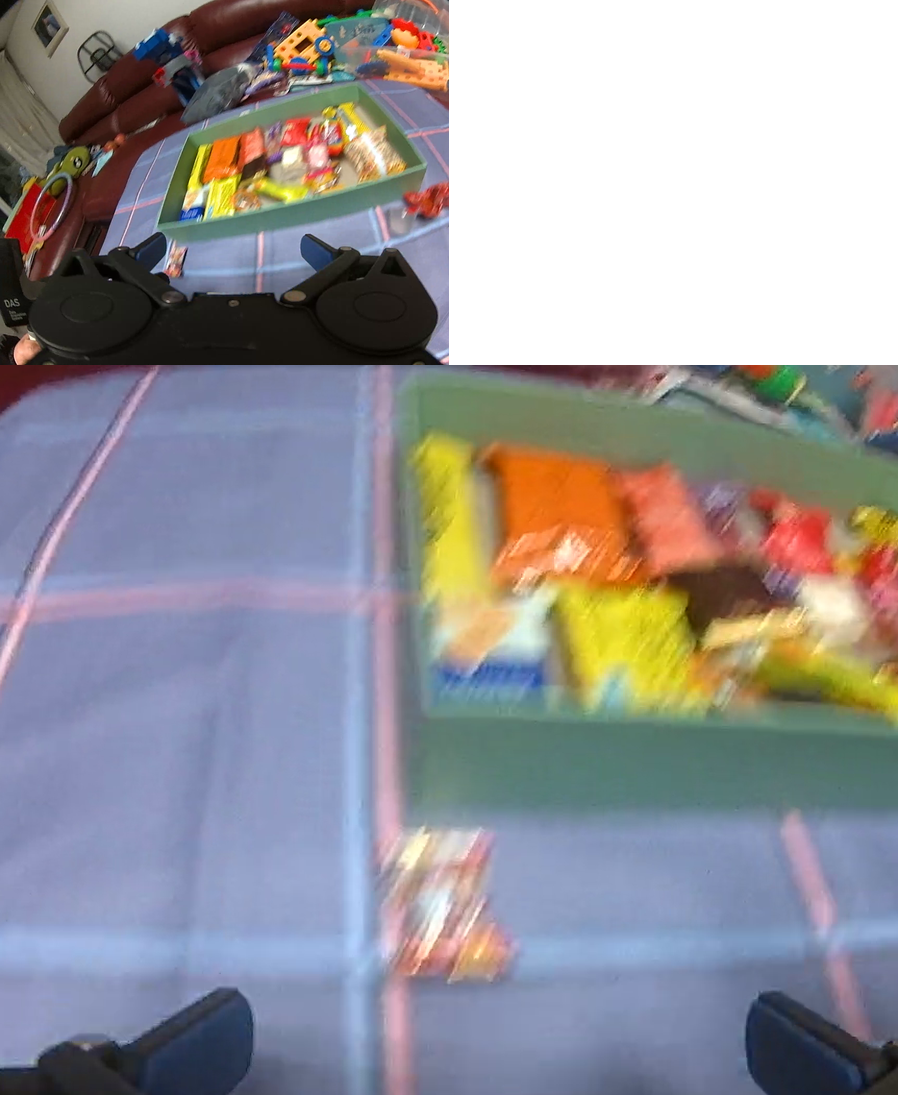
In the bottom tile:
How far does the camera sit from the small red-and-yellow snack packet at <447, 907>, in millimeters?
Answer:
225 millimeters
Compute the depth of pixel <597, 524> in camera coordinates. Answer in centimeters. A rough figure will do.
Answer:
36 centimeters
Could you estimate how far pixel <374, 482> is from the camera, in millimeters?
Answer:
400 millimeters
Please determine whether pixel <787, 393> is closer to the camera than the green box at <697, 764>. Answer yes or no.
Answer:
no
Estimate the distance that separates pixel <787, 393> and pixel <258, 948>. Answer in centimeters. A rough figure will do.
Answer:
69 centimeters
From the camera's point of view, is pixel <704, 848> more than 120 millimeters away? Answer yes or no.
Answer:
yes
